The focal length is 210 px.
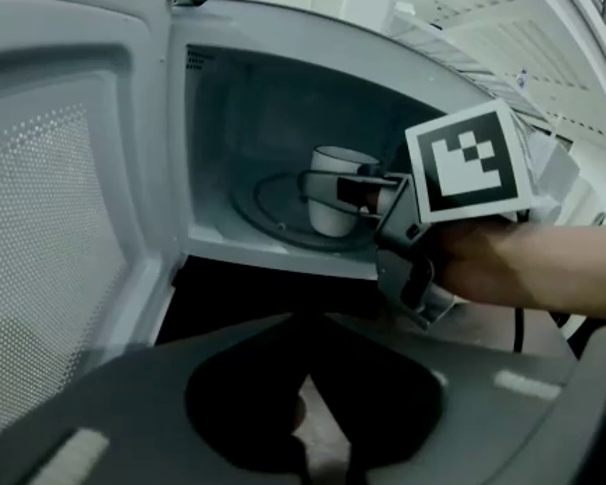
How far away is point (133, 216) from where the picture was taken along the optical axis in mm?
128

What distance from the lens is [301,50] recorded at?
3.92 inches

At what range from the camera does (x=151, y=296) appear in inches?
5.90

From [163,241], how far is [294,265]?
0.440 ft

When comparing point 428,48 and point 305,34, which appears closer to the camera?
point 305,34

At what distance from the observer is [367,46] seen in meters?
0.097

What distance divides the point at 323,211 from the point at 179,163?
15.1cm

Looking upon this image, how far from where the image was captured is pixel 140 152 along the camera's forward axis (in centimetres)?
10.8

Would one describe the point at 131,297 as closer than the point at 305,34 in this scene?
No

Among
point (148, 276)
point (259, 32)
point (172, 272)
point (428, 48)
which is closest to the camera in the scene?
point (259, 32)

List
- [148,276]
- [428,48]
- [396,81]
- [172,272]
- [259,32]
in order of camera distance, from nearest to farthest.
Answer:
[259,32] < [396,81] < [148,276] < [172,272] < [428,48]

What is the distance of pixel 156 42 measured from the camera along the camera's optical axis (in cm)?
7.2

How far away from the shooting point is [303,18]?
0.086 meters

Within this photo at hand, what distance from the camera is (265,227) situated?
0.794 ft

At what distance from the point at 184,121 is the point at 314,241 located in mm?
175

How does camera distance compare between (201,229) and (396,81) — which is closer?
(396,81)

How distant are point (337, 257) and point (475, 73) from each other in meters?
1.961

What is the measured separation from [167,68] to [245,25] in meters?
0.056

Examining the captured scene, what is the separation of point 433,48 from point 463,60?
0.226 meters

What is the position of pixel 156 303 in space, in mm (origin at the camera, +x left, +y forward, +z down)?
(123, 159, 54)

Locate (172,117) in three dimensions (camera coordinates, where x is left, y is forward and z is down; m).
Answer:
(0.093, 0.118, -0.085)

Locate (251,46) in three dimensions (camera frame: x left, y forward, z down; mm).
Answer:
(34, 97, -122)

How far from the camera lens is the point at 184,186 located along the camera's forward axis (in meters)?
0.170
